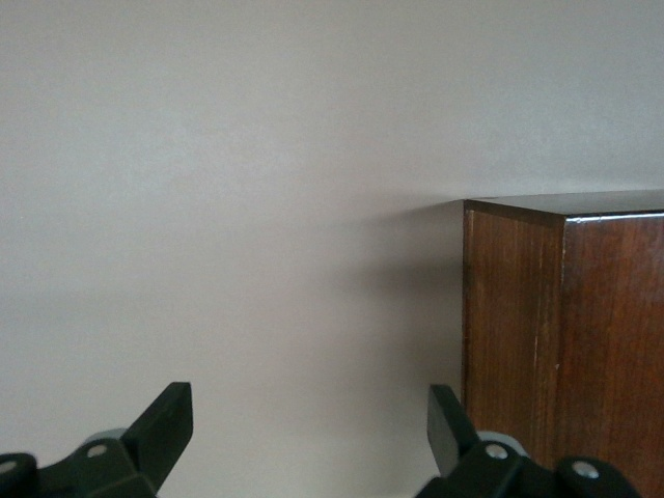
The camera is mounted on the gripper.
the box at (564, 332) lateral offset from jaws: 0.180 m to the right
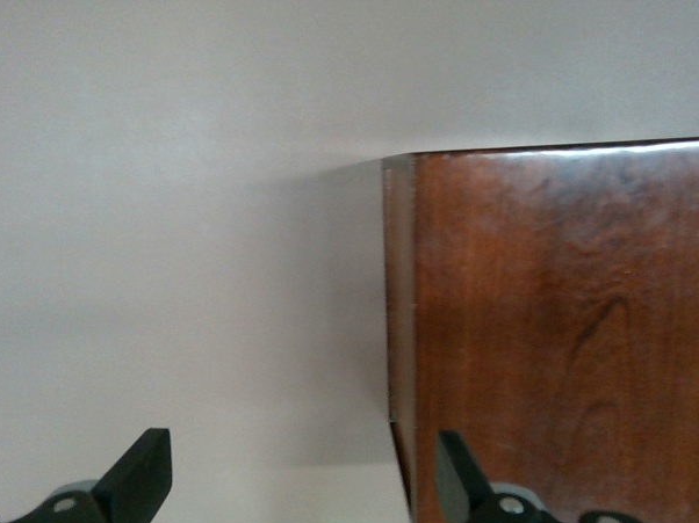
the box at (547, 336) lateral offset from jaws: 0.180 m to the right
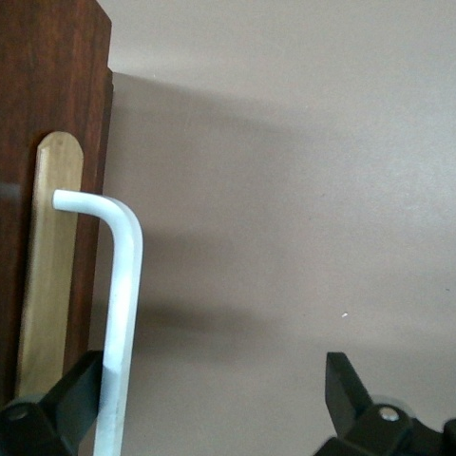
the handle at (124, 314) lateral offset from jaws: 0.033 m to the left
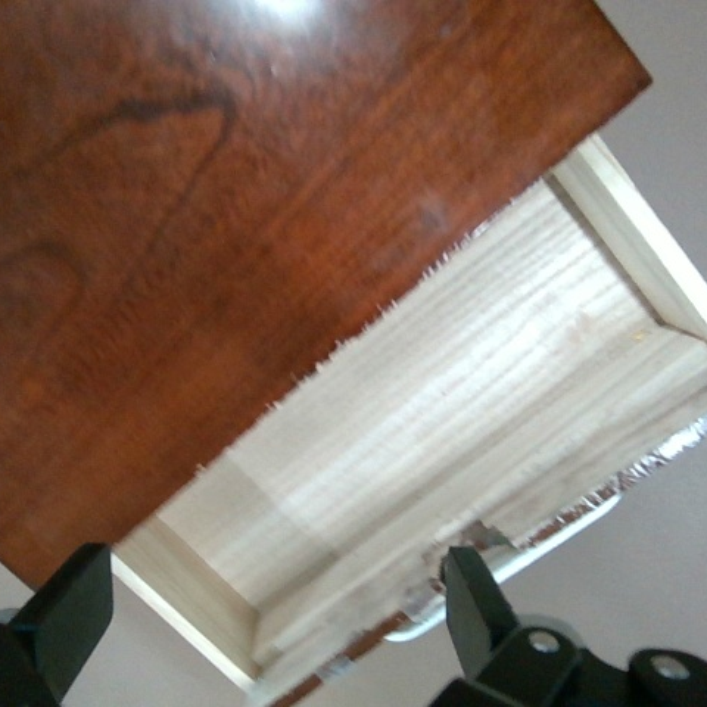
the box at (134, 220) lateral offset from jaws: 0.062 m to the left
